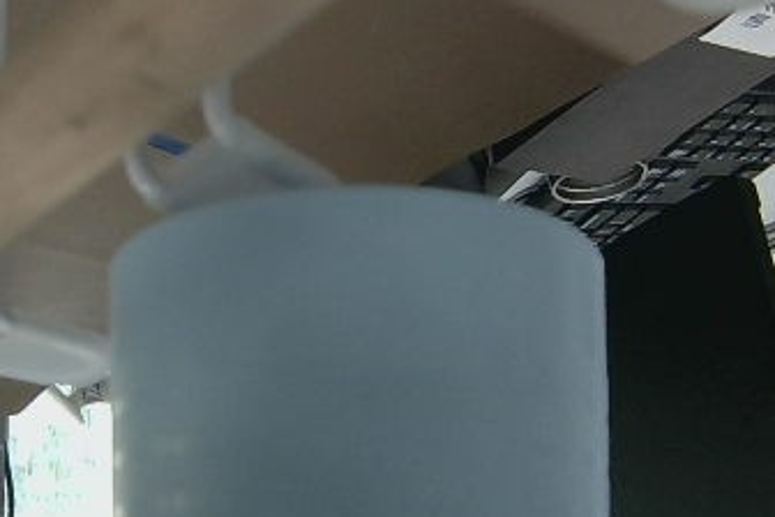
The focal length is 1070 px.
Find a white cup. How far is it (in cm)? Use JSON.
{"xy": [358, 386], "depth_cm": 11.1}
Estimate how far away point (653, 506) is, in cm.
46.1
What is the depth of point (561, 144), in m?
0.561
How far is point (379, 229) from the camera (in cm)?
11.5
